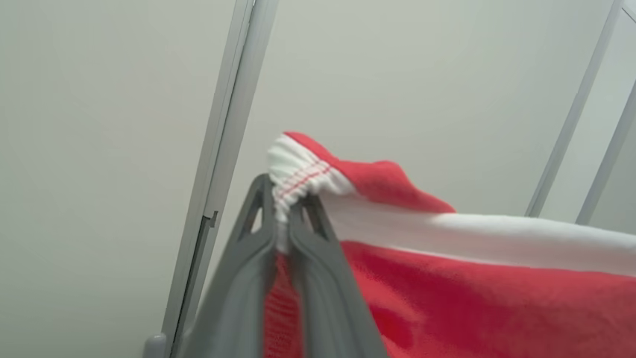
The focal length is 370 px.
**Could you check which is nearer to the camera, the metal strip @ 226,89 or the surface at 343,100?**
The metal strip @ 226,89.

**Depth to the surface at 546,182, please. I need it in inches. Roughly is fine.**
46 in.

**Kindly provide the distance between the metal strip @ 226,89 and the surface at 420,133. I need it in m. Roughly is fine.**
0.47 m.

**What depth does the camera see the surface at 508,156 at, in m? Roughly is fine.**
1.05 m.

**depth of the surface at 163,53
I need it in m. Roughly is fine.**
0.54 m.

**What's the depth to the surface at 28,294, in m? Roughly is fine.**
0.55 m.

